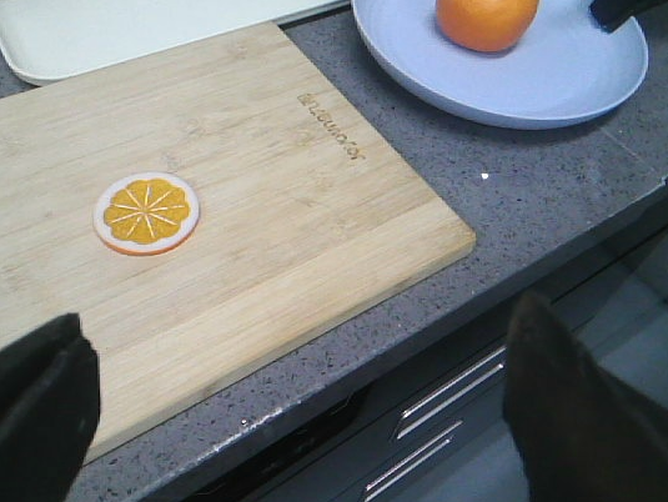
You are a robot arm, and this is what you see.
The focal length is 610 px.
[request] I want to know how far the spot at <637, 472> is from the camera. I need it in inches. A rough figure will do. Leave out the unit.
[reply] 3
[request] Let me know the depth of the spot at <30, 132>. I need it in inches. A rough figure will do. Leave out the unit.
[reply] 14
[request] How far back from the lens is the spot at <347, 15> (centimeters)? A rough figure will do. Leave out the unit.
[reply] 50
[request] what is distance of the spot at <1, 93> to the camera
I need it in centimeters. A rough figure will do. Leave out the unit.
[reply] 40
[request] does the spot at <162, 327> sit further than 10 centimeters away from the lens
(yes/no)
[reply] yes
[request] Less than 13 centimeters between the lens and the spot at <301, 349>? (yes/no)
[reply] no
